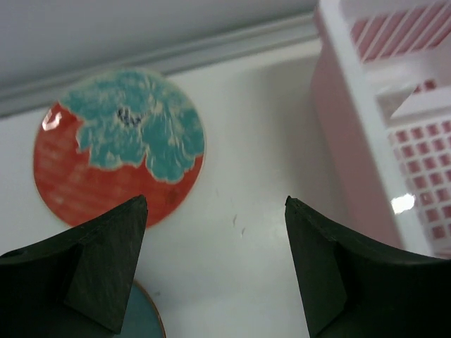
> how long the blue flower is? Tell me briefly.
The estimated length of the blue flower is 187mm.
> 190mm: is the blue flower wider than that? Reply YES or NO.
NO
